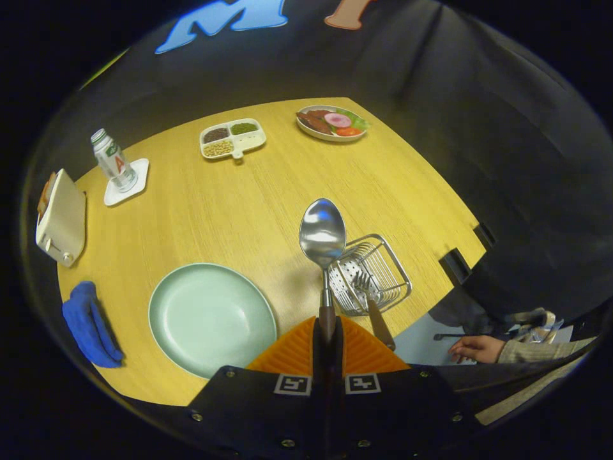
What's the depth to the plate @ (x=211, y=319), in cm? 26 cm
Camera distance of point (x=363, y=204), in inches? 16 in
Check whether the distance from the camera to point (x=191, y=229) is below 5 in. No
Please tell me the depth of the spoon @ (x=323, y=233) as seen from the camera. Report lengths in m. 0.16 m
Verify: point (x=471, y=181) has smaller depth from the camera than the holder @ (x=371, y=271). No
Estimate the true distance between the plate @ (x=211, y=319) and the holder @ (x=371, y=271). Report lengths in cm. 27 cm
